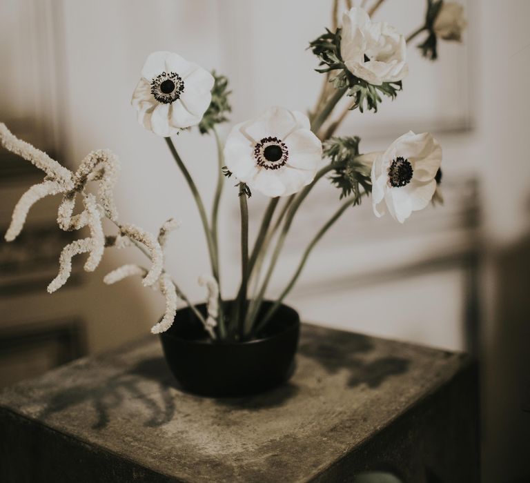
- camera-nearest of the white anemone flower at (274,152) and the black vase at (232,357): the white anemone flower
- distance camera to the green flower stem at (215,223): 92.8 centimetres
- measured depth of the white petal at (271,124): 74.2 centimetres
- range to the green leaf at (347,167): 79.3 centimetres
